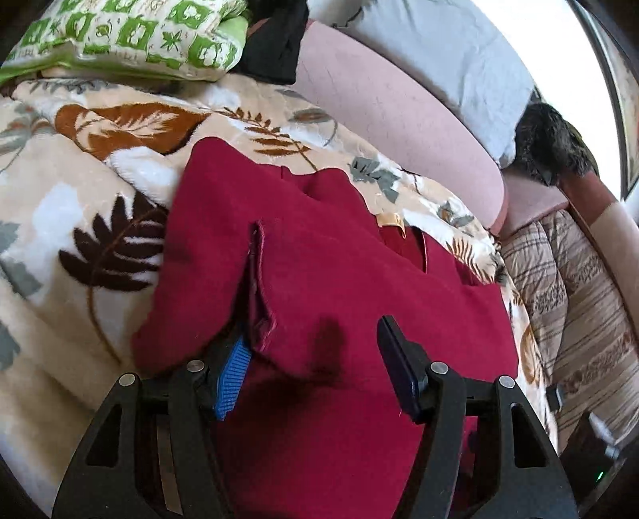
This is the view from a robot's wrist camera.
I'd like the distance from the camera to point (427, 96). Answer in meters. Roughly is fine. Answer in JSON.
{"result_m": 0.38}
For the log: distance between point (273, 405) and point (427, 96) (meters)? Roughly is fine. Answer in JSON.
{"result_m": 0.55}
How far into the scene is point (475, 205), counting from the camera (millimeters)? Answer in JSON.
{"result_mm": 491}
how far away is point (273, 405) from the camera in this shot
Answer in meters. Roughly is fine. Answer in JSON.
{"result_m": 0.11}
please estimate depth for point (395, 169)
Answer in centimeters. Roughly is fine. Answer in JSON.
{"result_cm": 39}
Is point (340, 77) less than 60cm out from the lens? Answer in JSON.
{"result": true}
